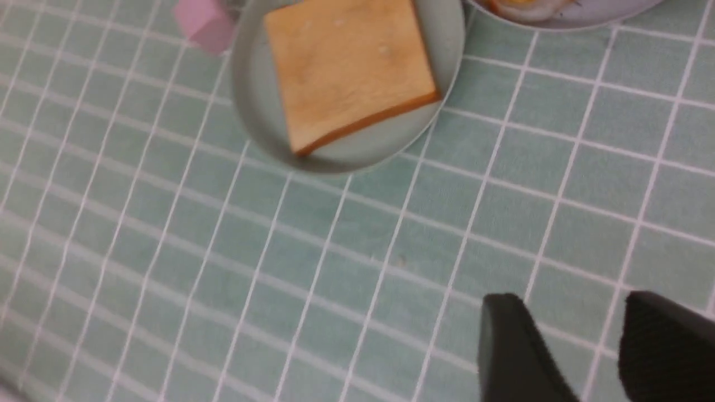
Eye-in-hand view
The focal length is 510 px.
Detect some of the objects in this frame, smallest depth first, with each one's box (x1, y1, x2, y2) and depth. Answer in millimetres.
- bread slice: [264, 0, 440, 156]; 371 mm
- pink block: [174, 0, 235, 55]; 404 mm
- gray plate: [231, 0, 465, 174]; 410 mm

